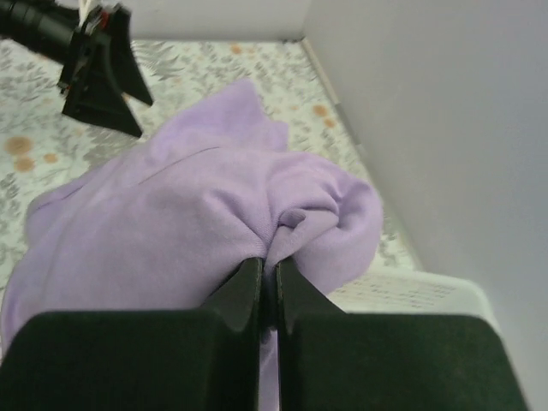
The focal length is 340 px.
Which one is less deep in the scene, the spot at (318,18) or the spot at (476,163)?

spot at (476,163)

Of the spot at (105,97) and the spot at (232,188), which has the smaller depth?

spot at (232,188)

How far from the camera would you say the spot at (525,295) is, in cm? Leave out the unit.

52

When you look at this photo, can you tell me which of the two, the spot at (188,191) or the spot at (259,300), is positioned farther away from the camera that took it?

spot at (188,191)

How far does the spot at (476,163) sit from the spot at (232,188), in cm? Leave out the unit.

55

